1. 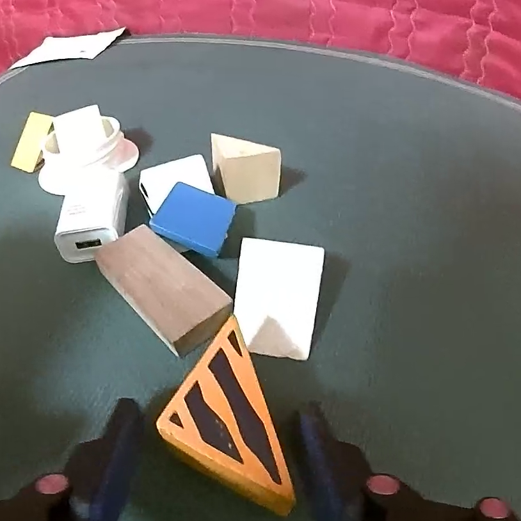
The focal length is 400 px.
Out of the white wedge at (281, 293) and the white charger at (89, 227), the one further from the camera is the white charger.
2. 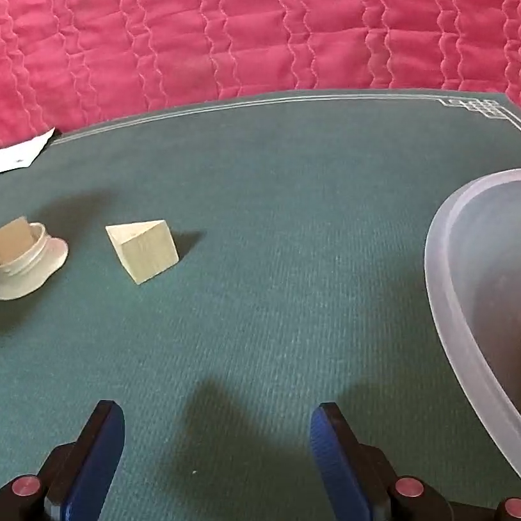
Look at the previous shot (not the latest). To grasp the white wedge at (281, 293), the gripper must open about 3.1 cm.
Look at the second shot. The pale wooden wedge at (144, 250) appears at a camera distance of 21.0 cm.
